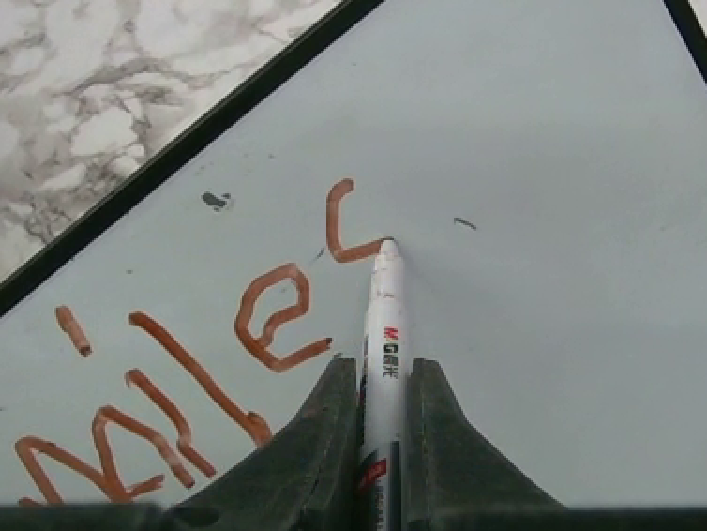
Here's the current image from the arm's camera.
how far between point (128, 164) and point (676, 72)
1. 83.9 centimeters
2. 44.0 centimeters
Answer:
2.
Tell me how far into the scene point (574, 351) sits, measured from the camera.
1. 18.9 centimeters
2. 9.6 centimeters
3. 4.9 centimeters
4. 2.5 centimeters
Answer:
1.
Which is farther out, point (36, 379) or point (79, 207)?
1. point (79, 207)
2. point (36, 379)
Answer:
1.
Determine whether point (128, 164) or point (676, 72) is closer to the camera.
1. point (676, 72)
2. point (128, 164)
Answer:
1.
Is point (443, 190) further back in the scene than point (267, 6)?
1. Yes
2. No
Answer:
2.
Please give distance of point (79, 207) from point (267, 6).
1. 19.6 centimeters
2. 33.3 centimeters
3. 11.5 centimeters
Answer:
1.
